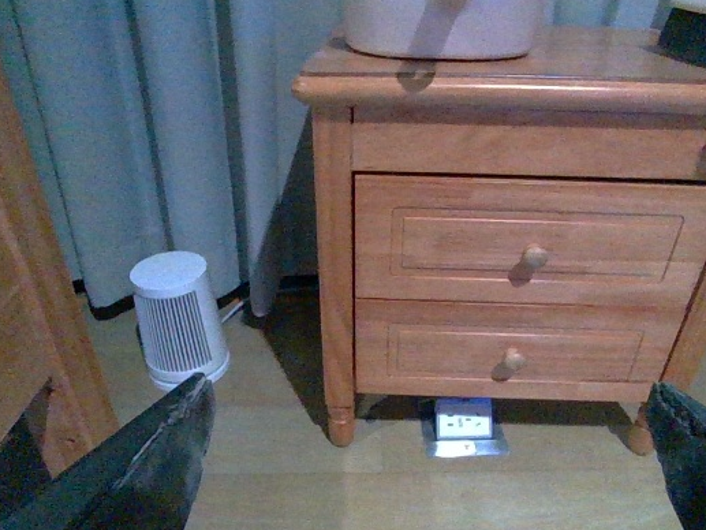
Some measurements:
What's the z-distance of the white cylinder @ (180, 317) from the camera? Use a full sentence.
The white cylinder @ (180, 317) lies at roughly 80.4 centimetres from the camera.
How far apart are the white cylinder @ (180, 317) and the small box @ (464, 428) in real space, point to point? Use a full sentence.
A straight line from the white cylinder @ (180, 317) to the small box @ (464, 428) would be 43.6 centimetres long.
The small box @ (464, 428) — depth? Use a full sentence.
From the look of it, the small box @ (464, 428) is 73.8 centimetres from the camera.
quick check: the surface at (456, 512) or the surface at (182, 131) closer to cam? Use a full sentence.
Between the surface at (456, 512) and the surface at (182, 131), the lens is nearest to the surface at (456, 512).
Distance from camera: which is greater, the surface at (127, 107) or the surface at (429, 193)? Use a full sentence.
Of the surface at (127, 107) and the surface at (429, 193), the one with the larger depth is the surface at (127, 107).
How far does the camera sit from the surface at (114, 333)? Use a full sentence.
In camera coordinates, the surface at (114, 333) has a depth of 95.7 centimetres.
